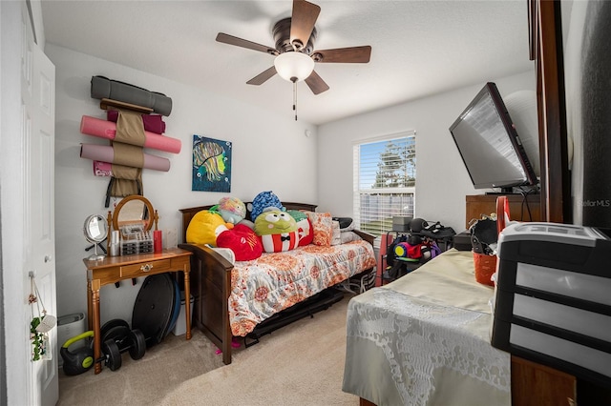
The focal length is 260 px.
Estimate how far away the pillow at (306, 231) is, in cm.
320.3
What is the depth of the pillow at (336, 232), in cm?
326.4
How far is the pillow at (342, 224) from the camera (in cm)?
364.8
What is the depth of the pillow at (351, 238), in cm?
343.9
